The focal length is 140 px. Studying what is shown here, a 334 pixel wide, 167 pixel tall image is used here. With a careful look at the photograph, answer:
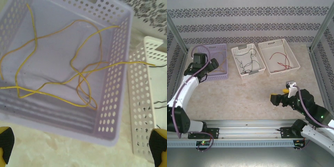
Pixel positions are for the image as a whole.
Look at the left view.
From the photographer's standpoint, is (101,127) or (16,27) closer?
(101,127)

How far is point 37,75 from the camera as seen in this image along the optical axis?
0.298m

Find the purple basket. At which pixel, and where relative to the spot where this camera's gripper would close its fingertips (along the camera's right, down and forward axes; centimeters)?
[110, 104], offset (5.7, 0.9, 19.1)

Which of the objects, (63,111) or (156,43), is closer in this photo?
(63,111)

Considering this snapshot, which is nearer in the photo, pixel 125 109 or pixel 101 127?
pixel 101 127

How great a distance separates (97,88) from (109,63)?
74 millimetres

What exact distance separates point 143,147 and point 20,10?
0.401 m

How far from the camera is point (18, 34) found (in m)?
0.311

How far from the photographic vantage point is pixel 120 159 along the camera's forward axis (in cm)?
31.1

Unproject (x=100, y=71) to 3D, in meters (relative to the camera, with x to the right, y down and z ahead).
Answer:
(0.044, -0.032, 0.358)

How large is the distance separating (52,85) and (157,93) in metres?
0.305

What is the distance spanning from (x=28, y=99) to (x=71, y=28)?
0.217 metres

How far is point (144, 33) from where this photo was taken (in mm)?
466

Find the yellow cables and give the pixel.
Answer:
(86, 71)

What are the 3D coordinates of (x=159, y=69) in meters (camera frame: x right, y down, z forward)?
(0.241, -0.046, 0.437)

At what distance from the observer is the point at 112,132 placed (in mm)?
245

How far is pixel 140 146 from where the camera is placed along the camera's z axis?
29.9 centimetres

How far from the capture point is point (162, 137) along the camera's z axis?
0.082 metres

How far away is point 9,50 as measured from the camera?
293 millimetres
